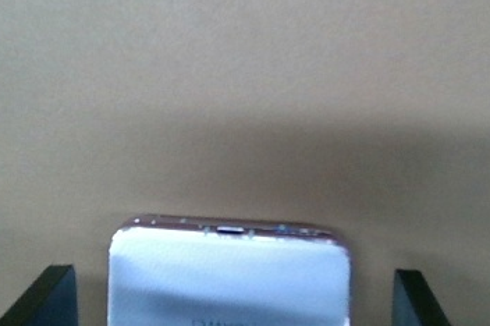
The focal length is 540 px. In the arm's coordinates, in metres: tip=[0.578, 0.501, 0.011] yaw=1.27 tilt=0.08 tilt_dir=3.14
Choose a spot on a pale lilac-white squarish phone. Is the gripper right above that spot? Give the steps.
Pale lilac-white squarish phone: pixel (230, 321)
Spot straight below the gripper: (239, 280)
Offset right in the picture: about -0.003 m
Offset up in the picture: about -0.013 m
Picture right, in the arm's axes = (cos(yaw), sin(yaw)) = (cos(1.27), sin(1.27)) = (0.296, 0.955)
Picture up, in the arm's axes = (-sin(yaw), cos(yaw)) = (-0.955, 0.296)
Move = offset right * picture right + offset up * picture up = -0.003 * (0.296, 0.955) + (-0.013) * (-0.955, 0.296) = (0.012, -0.007) m
New position = tip + move = (0.578, 0.501) + (0.012, -0.007) = (0.590, 0.494) m
Distance to move = sqrt(0.012^2 + (-0.007)^2) = 0.014 m
Lined up (within 0.02 m)? 0.014 < 0.02, so yes
